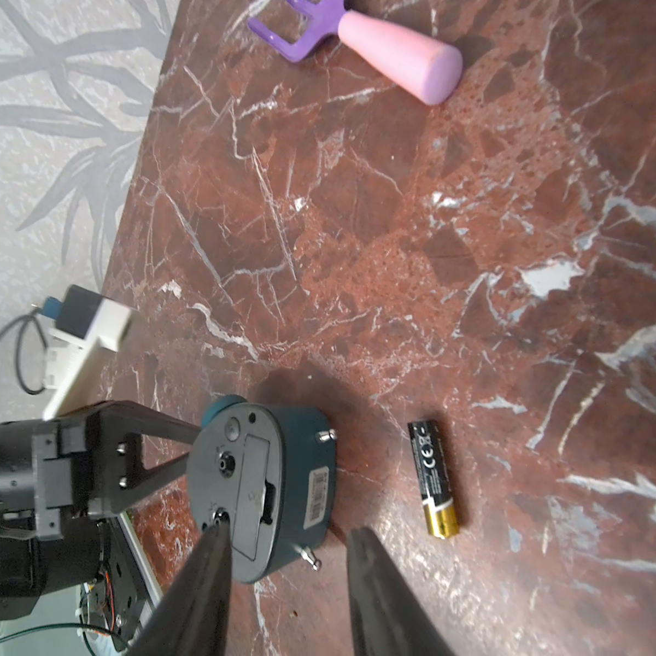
i need the depth for the barcode label
No need to be exact.
Answer:
around 21 cm
How far to go forward till I'm level with the battery? No need to be exact.
Answer:
around 6 cm
Does the barcode label appear on the left or right relative to the tool tip?
Answer:
right
The battery is on the left or the right of the end effector?
Answer:
right
